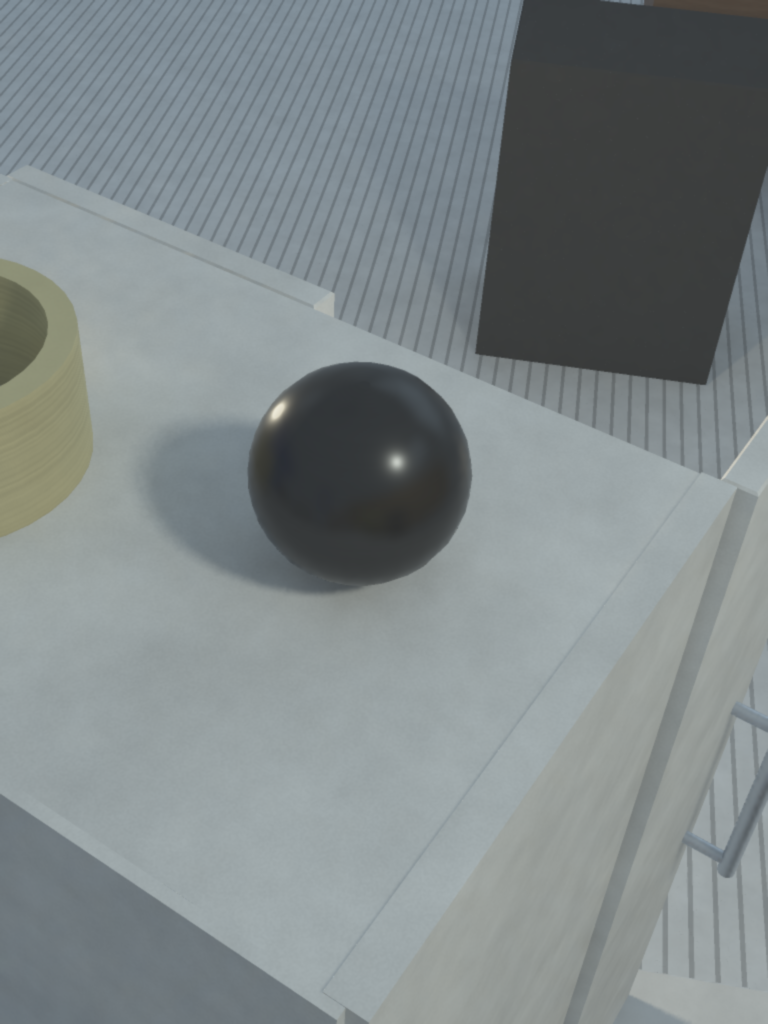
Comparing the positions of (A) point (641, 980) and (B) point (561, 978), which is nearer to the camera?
(B) point (561, 978)

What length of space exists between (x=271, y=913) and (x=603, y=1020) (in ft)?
2.07

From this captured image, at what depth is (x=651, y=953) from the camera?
1714 millimetres

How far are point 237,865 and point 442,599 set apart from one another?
0.11 m

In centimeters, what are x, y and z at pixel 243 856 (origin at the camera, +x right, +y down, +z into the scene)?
(-3.6, 8.7, 32.3)

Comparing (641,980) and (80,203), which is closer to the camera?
(80,203)

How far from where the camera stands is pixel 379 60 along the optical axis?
3.71 metres

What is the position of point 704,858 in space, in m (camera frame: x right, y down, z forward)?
(0.458, 0.496, 1.825)

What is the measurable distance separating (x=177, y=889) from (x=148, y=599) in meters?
0.10

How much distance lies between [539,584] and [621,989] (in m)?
0.59

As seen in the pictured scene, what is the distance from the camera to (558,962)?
569 mm

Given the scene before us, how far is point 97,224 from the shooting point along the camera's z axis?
1.763 ft

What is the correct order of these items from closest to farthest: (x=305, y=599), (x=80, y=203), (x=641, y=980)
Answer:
(x=305, y=599) < (x=80, y=203) < (x=641, y=980)

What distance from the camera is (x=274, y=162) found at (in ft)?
10.61

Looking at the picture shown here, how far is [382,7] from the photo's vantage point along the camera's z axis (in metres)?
3.99

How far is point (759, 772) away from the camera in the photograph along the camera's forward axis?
0.71m

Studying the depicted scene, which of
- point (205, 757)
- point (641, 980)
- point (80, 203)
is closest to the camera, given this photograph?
point (205, 757)

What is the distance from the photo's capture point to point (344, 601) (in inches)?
15.28

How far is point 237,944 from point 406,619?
0.374 feet

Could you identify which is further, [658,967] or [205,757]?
[658,967]

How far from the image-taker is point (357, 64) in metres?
3.68

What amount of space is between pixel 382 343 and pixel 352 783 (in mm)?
200

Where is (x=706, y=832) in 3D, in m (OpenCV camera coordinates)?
(0.469, 0.466, 1.857)
